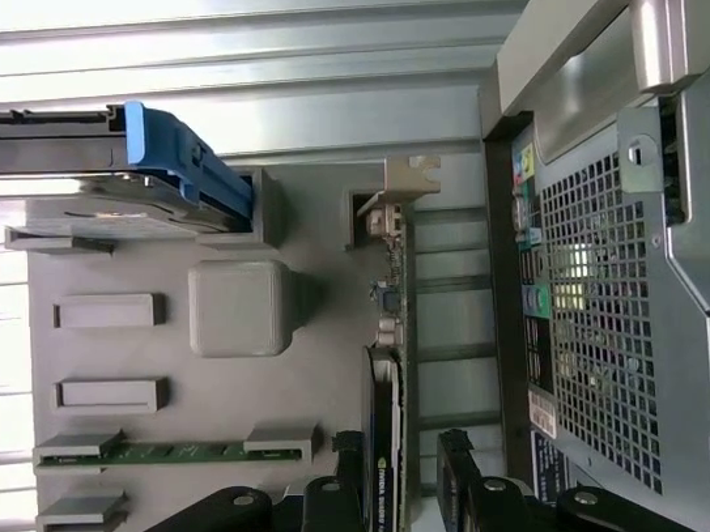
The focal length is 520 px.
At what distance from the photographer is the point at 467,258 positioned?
296 mm

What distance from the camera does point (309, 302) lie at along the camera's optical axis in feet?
0.96

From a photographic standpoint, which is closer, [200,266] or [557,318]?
[200,266]

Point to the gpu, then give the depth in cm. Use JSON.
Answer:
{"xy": [386, 481], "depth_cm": 21.3}

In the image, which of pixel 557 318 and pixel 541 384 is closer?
pixel 557 318

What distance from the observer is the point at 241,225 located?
255mm

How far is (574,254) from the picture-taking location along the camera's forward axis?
20.8 centimetres

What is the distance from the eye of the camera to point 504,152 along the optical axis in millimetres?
279

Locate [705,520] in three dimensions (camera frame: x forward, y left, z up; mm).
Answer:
(131, -95, -69)

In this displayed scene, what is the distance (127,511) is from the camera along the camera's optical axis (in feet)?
0.95

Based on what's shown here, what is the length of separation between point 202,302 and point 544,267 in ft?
0.53

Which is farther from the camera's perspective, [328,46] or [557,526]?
[328,46]

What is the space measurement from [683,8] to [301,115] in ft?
0.68

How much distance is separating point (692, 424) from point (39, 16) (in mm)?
376

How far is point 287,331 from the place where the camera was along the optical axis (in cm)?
15.9

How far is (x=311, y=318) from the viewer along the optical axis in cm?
29.2

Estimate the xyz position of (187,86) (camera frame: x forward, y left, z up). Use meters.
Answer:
(0.306, 0.096, 0.103)

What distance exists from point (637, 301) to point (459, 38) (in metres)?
0.20
